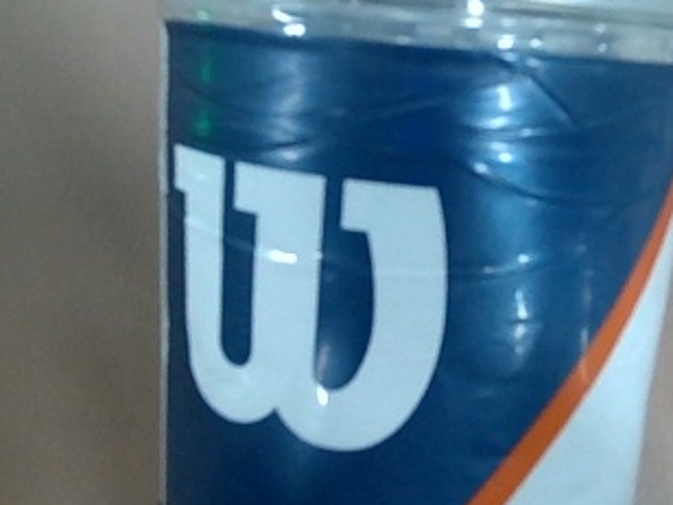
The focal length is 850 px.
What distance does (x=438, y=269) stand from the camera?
0.295 ft

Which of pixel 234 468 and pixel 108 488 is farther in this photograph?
pixel 108 488

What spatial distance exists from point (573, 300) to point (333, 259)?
1.06 inches

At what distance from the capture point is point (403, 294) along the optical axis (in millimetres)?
91

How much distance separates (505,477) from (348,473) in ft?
0.059

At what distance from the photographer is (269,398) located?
0.321ft

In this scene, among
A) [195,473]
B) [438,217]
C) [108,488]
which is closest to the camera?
[438,217]

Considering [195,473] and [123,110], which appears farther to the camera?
[123,110]

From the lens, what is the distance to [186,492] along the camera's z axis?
111 millimetres

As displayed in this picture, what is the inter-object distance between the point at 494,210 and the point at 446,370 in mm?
18

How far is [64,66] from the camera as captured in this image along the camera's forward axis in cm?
32.2

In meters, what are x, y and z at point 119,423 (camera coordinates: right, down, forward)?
(-0.074, 0.059, 0.306)

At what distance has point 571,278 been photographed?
0.300 feet

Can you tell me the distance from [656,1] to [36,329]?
233 mm

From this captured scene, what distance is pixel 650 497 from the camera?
0.938 ft

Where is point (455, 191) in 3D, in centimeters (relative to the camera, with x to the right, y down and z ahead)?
(1.2, -0.6, 8.7)

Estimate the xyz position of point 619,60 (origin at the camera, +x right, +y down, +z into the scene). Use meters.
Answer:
(0.030, -0.021, 0.087)

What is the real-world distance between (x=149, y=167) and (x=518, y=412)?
0.242 metres

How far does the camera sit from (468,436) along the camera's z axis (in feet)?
0.309

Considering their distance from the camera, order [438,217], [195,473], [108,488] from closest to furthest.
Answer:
[438,217] → [195,473] → [108,488]

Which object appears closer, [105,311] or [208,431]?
[208,431]

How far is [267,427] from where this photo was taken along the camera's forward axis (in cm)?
9.9
